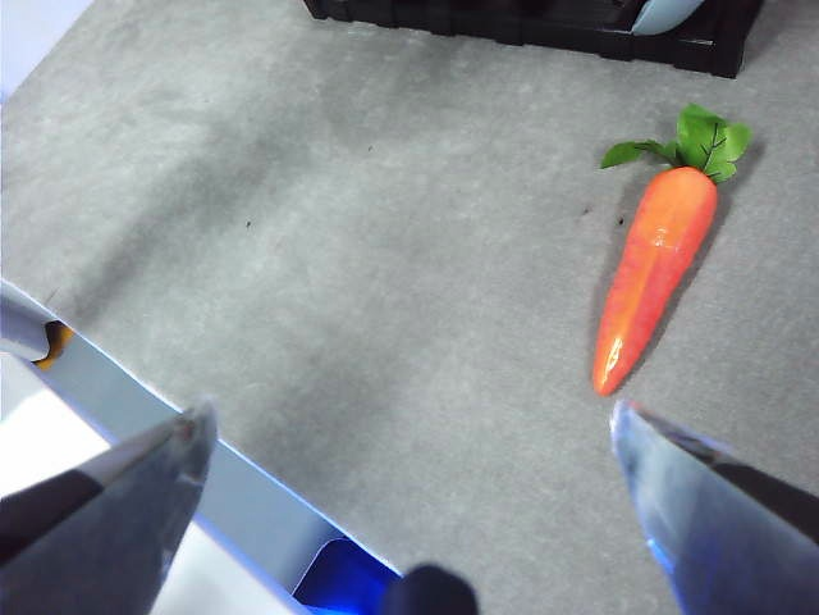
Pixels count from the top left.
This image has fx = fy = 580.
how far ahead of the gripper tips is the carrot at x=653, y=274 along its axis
19.7 cm in the pointing direction.
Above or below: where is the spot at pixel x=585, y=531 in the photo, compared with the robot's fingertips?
In the photo, the spot at pixel x=585, y=531 is below the robot's fingertips.
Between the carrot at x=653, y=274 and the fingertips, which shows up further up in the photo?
The carrot at x=653, y=274 is further up in the photo.
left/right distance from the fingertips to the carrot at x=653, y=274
My estimate is 13.3 cm right.
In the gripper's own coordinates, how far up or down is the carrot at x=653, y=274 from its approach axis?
It's 3.0 cm down in the gripper's frame.
